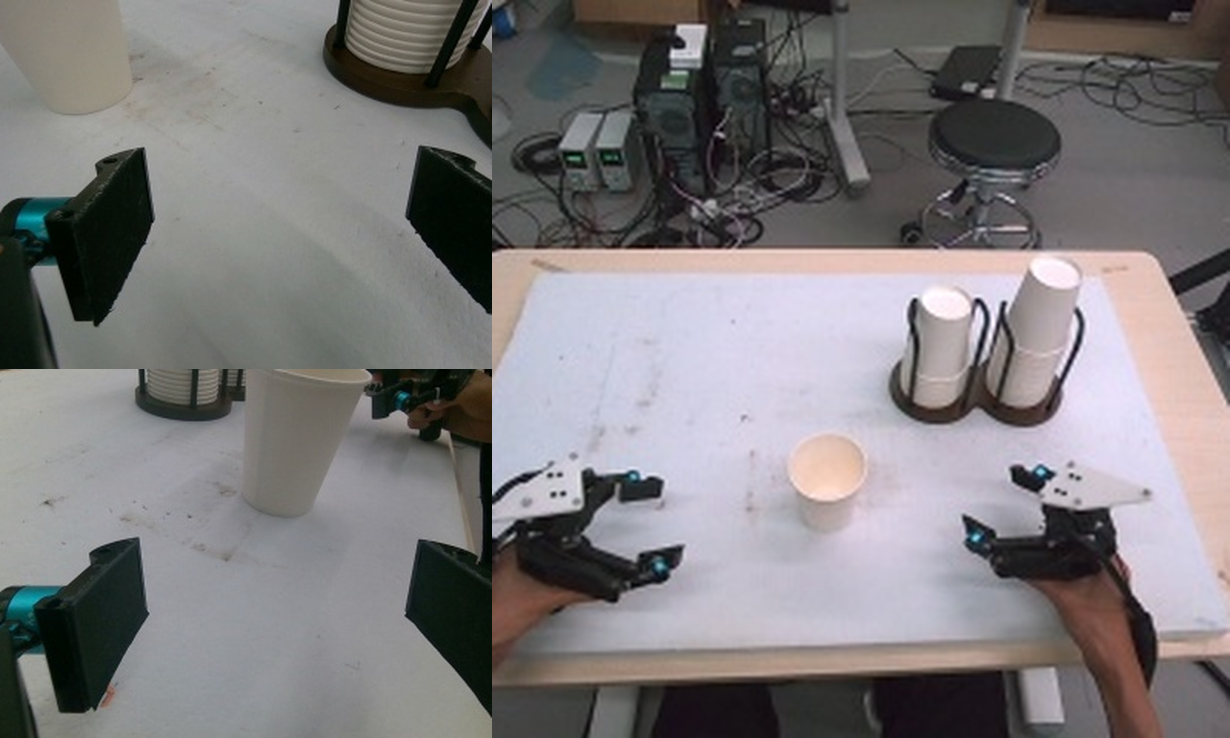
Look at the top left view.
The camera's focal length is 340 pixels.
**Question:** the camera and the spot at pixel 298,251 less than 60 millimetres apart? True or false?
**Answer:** false

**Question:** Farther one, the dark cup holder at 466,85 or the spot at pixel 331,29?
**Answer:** the spot at pixel 331,29

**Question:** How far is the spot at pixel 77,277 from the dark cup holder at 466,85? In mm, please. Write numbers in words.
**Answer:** two hundred thirteen millimetres

